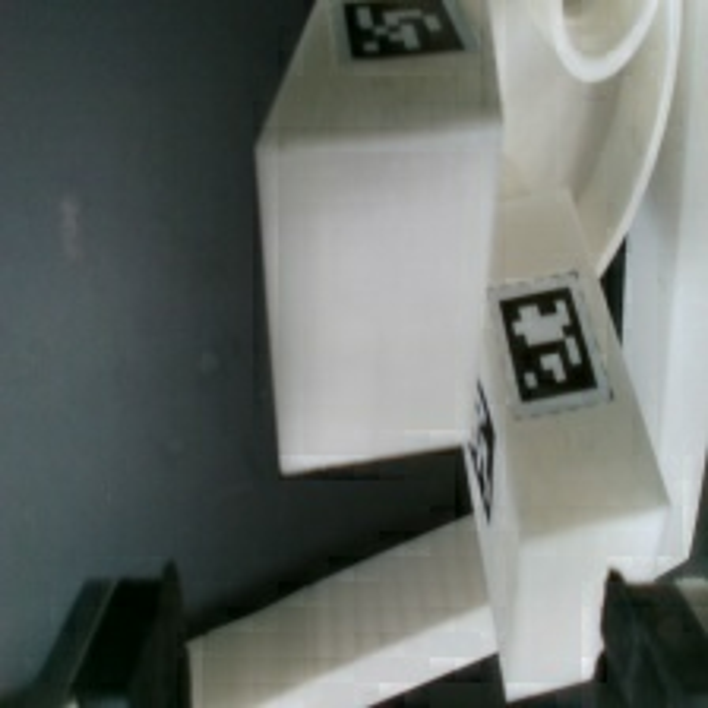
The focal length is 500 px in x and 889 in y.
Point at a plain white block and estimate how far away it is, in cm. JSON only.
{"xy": [377, 178], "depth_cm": 7.4}
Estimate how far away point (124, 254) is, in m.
0.18
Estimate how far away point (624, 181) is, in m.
0.17
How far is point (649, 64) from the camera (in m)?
0.16
